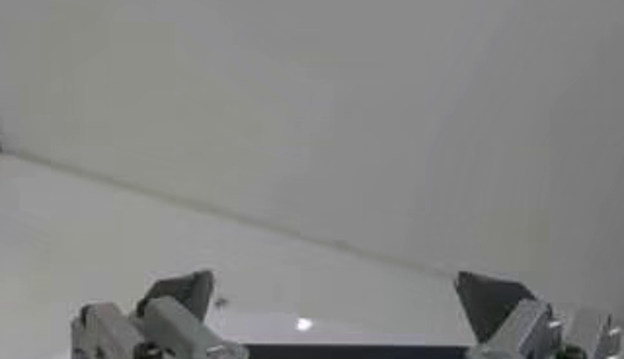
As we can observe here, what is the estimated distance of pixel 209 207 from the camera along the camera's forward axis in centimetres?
65.1

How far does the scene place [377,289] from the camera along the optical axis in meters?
0.561

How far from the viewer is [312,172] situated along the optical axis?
2.052 ft

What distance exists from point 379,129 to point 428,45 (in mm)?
89

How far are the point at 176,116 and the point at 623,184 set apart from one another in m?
0.423

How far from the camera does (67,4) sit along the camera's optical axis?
0.621 m

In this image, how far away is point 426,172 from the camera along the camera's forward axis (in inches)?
23.91

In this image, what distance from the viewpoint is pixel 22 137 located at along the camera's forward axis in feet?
2.190

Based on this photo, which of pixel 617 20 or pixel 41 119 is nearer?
pixel 617 20

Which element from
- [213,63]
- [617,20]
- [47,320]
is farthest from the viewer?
[213,63]

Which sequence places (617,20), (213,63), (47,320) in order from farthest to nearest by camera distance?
(213,63) → (617,20) → (47,320)

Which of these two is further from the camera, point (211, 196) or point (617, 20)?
point (211, 196)

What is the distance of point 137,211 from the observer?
0.601 meters

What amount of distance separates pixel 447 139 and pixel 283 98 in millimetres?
158

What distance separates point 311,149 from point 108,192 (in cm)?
20.5

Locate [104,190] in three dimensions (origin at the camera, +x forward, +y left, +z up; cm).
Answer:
(63.8, 20.7, -1.0)

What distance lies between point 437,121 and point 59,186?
36.4cm

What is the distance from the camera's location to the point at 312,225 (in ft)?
2.097

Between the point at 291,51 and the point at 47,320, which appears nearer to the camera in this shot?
the point at 47,320

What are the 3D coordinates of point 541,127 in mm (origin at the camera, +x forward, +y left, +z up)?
(578, -206, 47)

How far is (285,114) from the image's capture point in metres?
0.614

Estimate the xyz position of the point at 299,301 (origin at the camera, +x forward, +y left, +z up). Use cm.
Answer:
(50.1, 1.0, -9.3)

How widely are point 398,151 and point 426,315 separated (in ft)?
0.505
